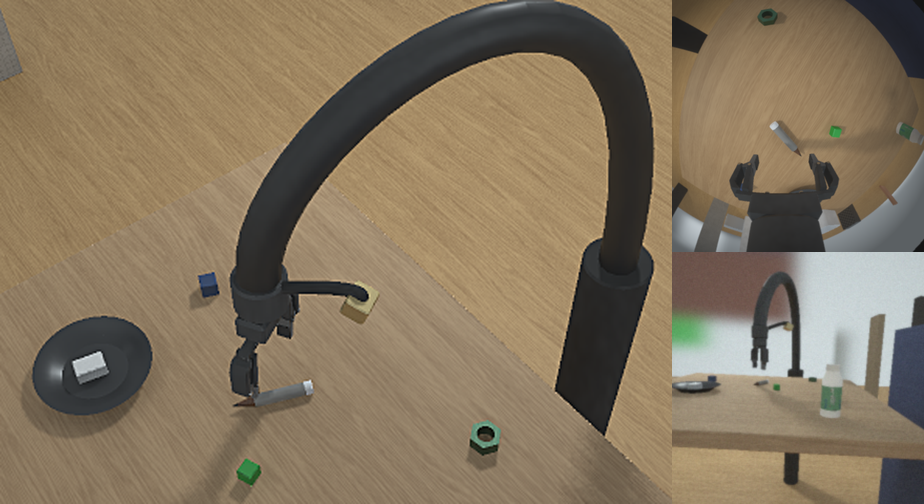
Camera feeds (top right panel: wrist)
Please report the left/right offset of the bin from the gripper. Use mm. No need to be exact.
right 174
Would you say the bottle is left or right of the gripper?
right
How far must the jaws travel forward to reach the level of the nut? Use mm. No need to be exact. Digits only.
46
